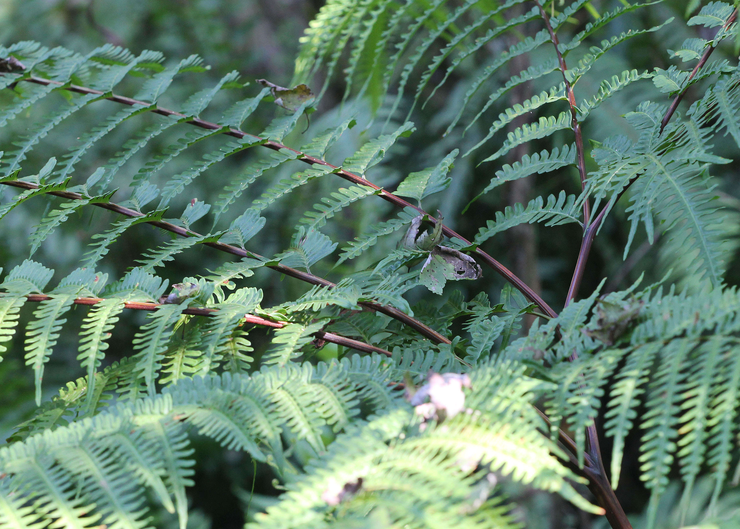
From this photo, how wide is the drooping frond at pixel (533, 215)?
0.6 inches
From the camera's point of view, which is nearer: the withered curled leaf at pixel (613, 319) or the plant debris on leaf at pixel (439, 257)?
the withered curled leaf
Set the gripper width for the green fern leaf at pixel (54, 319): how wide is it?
0.8 inches
